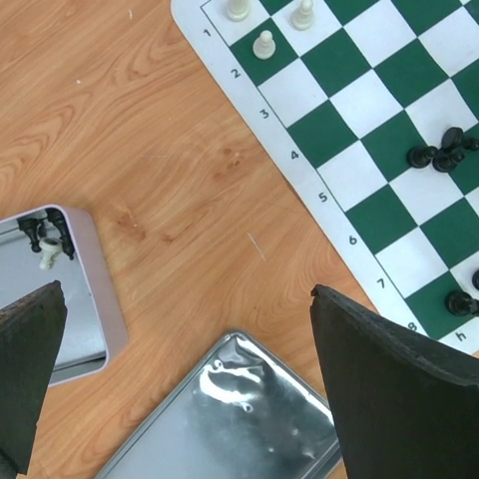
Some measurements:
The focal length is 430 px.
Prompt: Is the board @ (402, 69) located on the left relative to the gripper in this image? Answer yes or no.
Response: No

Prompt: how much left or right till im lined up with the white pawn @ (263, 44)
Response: Right: 51 mm

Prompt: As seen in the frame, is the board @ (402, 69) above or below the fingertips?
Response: Above

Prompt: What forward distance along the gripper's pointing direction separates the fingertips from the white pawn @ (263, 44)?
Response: Roughly 218 mm

